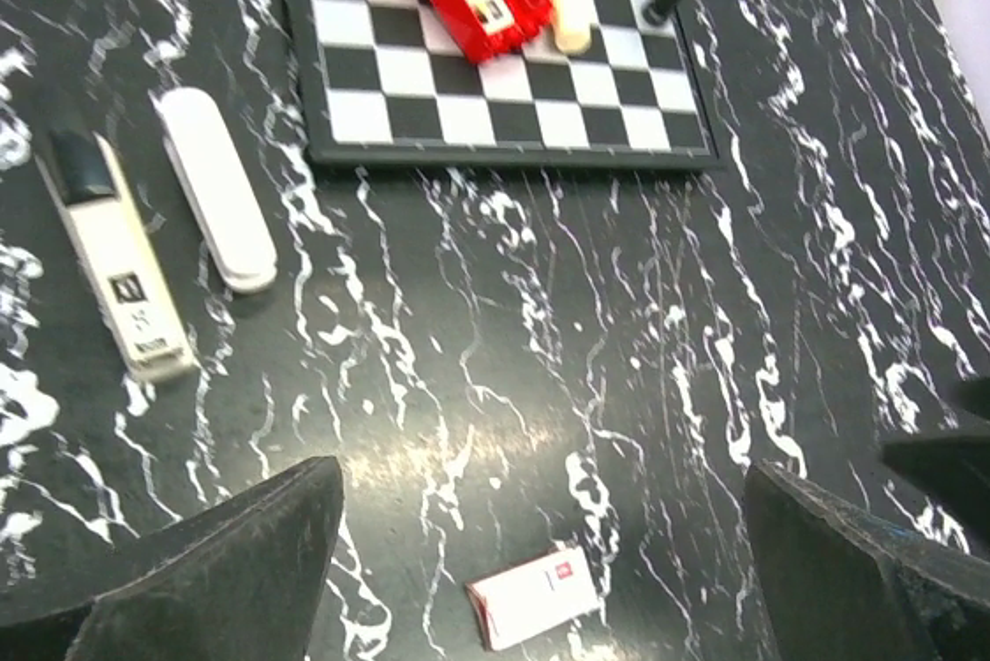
Robot, is the narrow stapler at column 115, row 256 under 13 centimetres from your finger tips?
1) Yes
2) No
Answer:
2) No
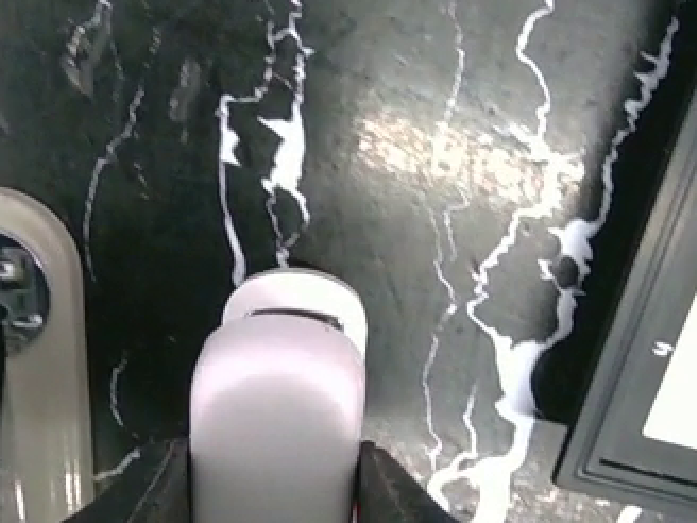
Robot, is the stapler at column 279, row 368 under 4 centimetres from your finger tips?
1) Yes
2) No
Answer:
1) Yes
